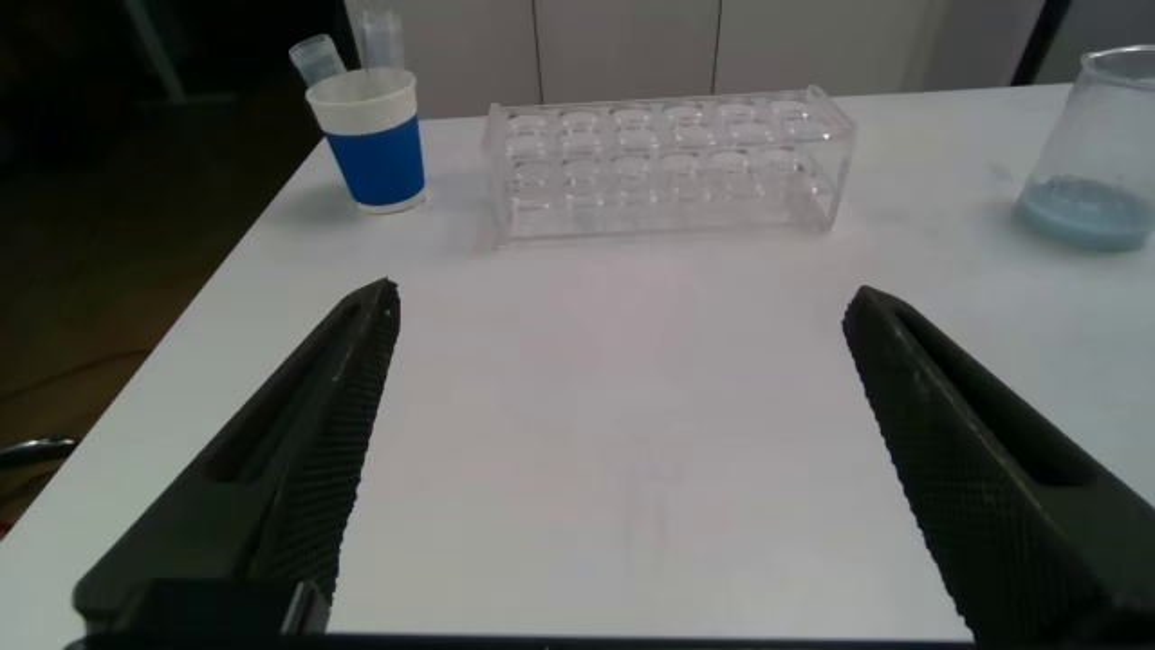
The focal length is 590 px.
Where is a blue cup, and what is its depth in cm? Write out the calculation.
Pixel: (363, 102)
Endpoints: (359, 70), (373, 212)
Apparent span = √((373 - 359)² + (212 - 70)²) = 143 px
True span ≈ 10.5 cm
Depth = focal length · true span / apparent span = 590 · 10.5 / 143 = 43.3 cm
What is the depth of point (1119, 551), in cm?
6.4
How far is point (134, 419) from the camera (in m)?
0.311
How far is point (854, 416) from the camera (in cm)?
28.3
